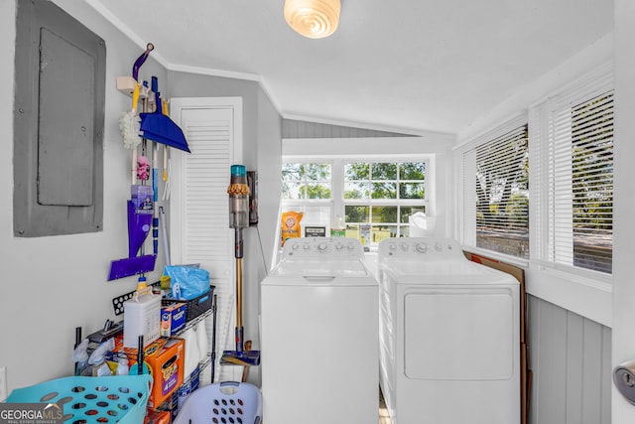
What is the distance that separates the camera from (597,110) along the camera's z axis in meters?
1.37

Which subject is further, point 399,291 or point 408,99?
point 408,99

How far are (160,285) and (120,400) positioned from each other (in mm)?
808

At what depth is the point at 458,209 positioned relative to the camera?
9.42ft

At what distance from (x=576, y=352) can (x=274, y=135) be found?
2.56 metres

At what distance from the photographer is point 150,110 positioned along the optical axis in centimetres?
191

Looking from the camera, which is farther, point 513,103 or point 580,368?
point 513,103

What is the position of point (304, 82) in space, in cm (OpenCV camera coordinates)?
(-10, -101, 227)

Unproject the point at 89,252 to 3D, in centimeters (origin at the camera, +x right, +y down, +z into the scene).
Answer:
(-116, 21, 149)

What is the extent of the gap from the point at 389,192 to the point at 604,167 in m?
2.01

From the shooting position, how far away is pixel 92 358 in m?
1.34

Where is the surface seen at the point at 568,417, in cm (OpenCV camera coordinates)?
(127, 104, 148)

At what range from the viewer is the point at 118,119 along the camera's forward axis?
5.49 ft

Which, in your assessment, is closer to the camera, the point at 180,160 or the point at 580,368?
the point at 580,368

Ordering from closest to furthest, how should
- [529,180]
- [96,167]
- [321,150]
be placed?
[96,167]
[529,180]
[321,150]

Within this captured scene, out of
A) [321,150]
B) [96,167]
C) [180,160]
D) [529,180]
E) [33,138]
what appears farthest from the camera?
[321,150]

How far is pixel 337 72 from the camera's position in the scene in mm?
2008

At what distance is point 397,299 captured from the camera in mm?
1696

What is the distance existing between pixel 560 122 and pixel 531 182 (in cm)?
36

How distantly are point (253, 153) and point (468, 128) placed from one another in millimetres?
1955

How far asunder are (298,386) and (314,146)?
220 centimetres

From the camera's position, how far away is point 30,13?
120cm

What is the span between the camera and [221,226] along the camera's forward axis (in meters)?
2.17
